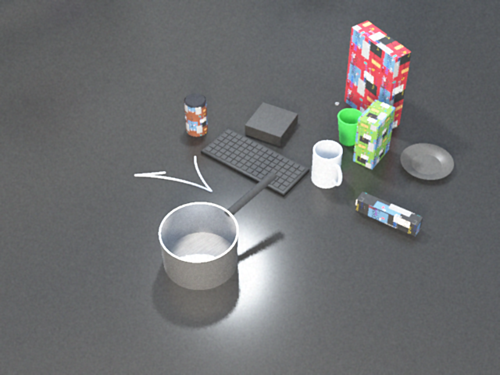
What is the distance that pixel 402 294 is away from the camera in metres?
2.07

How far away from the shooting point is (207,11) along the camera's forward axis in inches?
116.82

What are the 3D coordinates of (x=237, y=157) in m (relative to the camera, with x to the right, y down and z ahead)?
(-0.038, -0.088, 2.404)

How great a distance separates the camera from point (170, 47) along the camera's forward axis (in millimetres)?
2815

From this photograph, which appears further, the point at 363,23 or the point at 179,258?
the point at 363,23

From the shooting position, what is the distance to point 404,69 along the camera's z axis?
2354 mm

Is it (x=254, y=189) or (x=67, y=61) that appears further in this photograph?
(x=67, y=61)

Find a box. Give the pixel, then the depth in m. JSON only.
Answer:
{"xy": [376, 70], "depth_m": 2.398}

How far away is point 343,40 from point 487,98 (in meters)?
0.54

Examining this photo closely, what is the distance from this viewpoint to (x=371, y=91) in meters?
2.46

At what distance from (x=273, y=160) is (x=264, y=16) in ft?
2.51

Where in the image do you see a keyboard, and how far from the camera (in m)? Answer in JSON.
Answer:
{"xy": [255, 161], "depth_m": 2.392}

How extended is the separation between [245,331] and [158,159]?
2.166 feet

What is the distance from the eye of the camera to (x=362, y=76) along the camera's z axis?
2.47m

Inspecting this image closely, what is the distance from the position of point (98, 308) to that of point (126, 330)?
0.10 m

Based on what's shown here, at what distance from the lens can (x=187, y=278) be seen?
2.06 m

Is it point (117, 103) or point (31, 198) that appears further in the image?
point (117, 103)

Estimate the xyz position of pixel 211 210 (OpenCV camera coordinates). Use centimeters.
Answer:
(-10.1, 6.0, 215.2)

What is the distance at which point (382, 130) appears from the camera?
232.0 cm
